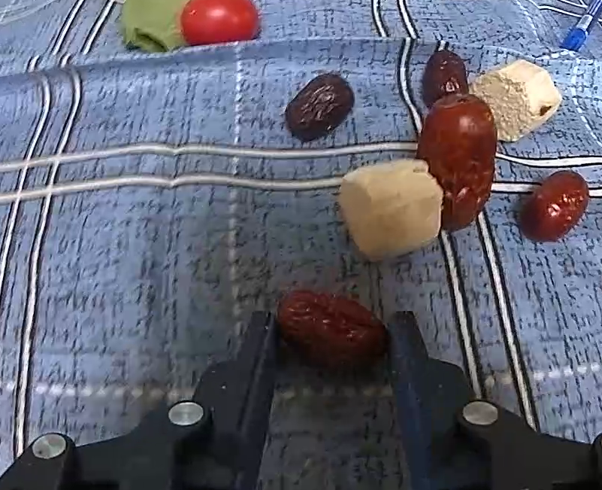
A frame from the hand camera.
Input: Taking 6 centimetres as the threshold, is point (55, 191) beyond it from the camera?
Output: yes
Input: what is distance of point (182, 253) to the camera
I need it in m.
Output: 0.142 metres
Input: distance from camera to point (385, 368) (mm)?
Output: 126 millimetres
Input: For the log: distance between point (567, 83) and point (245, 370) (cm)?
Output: 19.4 centimetres
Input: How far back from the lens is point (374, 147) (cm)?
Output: 16.4 centimetres
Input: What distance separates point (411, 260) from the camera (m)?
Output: 0.144 metres
